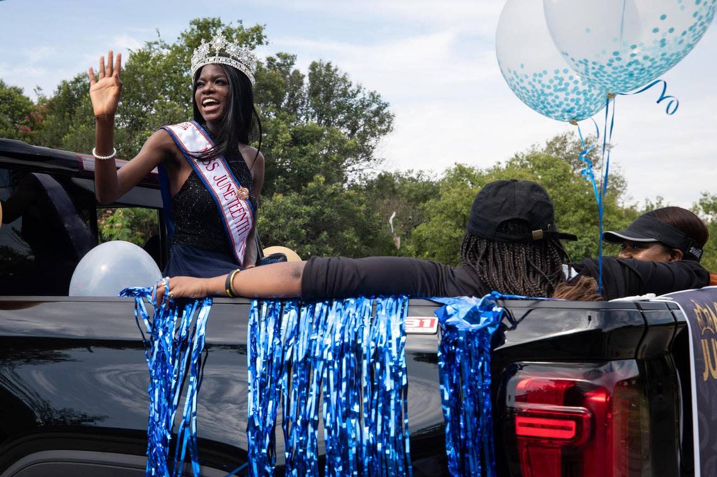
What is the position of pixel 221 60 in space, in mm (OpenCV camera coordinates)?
(-572, -747, 2871)

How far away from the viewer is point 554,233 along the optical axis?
1.90 meters

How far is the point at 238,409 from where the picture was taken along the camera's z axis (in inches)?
64.9

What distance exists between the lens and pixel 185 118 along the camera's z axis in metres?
22.4

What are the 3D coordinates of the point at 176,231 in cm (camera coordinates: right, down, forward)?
(-73, -3, 274)

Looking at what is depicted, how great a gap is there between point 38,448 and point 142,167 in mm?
1105

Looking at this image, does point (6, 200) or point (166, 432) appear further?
point (6, 200)

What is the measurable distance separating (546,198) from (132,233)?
2.87m

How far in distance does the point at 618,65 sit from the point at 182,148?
168cm

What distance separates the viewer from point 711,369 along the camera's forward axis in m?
1.78

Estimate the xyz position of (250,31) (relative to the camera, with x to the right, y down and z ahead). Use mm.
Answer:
(-4000, -7674, 25453)

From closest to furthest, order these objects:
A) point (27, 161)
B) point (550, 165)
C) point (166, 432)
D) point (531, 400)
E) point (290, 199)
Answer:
point (531, 400), point (166, 432), point (27, 161), point (290, 199), point (550, 165)

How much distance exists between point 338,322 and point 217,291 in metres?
0.37

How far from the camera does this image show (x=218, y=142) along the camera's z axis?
2.78 m

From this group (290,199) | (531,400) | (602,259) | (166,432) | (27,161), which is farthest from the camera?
(290,199)

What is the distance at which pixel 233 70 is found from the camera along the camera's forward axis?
289 cm

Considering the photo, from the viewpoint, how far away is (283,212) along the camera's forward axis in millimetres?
22484

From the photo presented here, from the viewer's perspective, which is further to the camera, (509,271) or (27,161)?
(27,161)

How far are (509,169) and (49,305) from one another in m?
28.0

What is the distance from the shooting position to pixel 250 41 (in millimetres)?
25203

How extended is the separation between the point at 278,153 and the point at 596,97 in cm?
2177

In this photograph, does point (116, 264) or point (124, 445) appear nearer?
point (124, 445)

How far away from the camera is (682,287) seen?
2.46m
